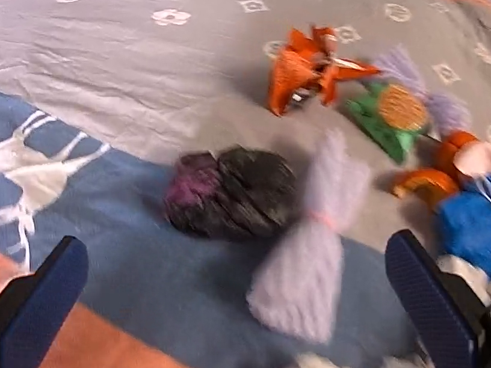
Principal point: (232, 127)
- What are the camera-frame x, y, z coordinates of the green packet, in inches? The axes are x right, y down, z forward.
= (5.7, -0.7, 12.5)
- Suppose the camera sits at the origin with axes x right, y down, z forward. Where, in inches, is the orange snack wrapper?
= (2.6, -2.1, 13.0)
